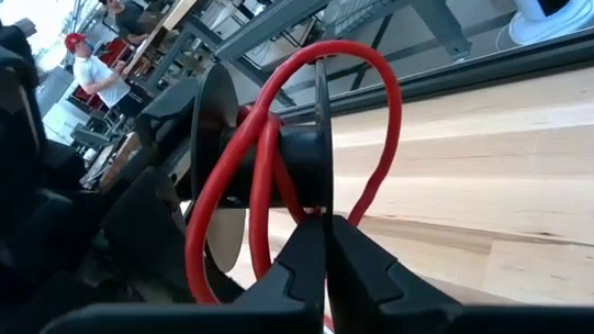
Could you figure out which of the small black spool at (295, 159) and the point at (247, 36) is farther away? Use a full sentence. Of the small black spool at (295, 159) and the point at (247, 36), the one with the larger depth is the point at (247, 36).
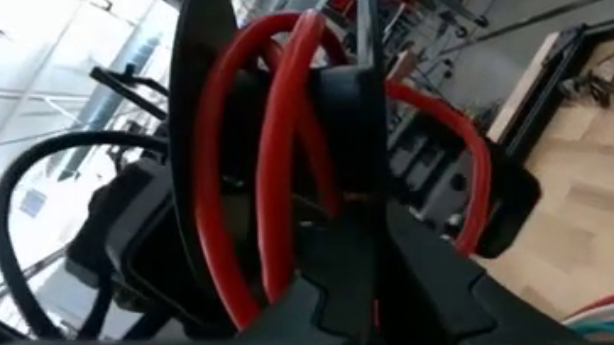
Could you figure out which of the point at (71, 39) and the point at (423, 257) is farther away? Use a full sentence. Of the point at (71, 39) and the point at (423, 257), the one with the larger depth is the point at (71, 39).
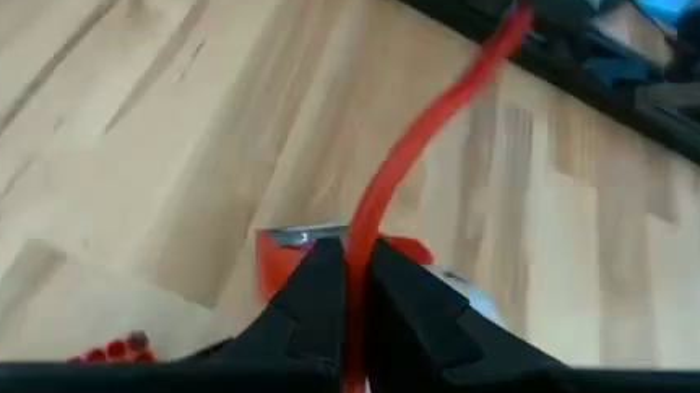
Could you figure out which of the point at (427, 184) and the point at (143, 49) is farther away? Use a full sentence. Of the point at (427, 184) and the point at (143, 49), the one with the larger depth is the point at (427, 184).
